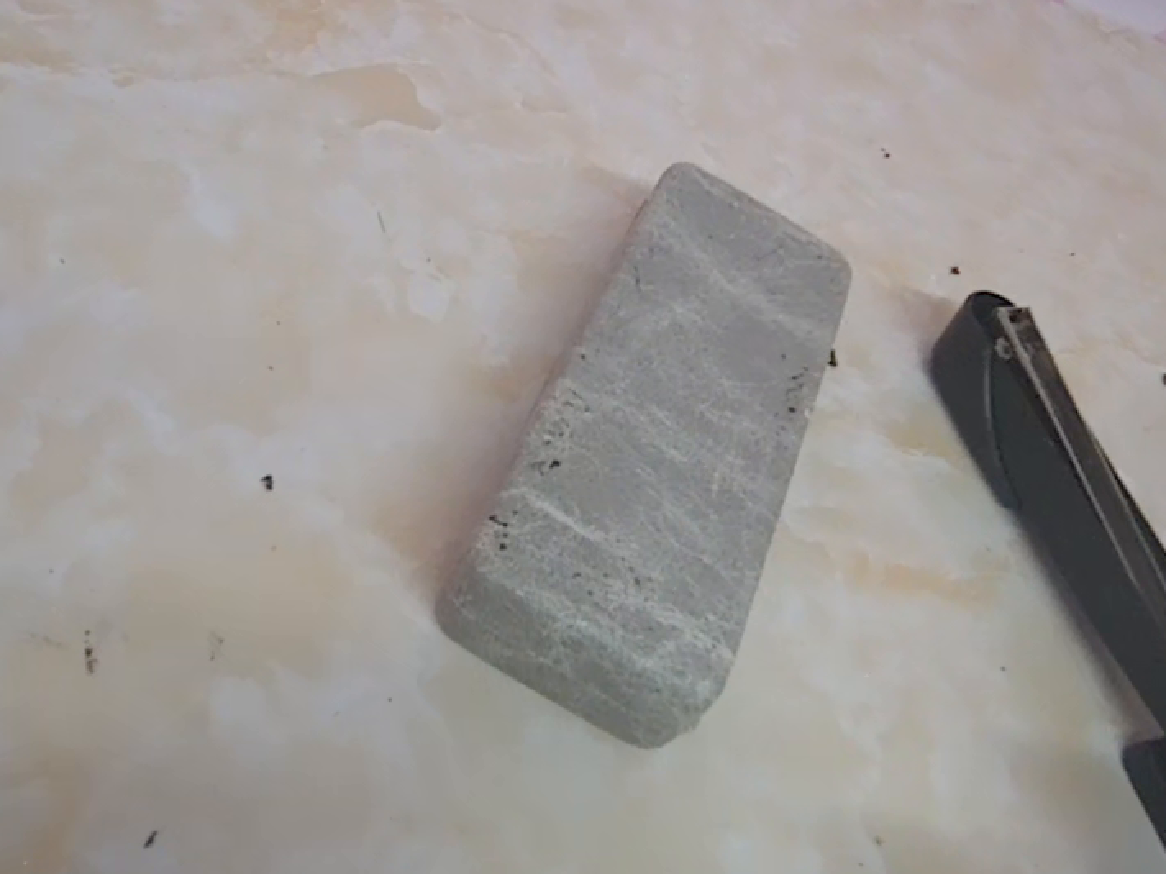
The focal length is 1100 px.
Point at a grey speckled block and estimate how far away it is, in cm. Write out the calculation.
Pixel: (601, 587)
Edge pixels: (543, 393), (778, 514)
Span in the image = √((778 - 543)² + (514 - 393)²) = 264 px
Real span ≈ 6.5 cm
Depth = focal length · real span / span in the image = 1100 · 6.5 / 264 = 27.1 cm
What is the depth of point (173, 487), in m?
0.268
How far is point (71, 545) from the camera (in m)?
0.253
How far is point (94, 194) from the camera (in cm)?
30.6
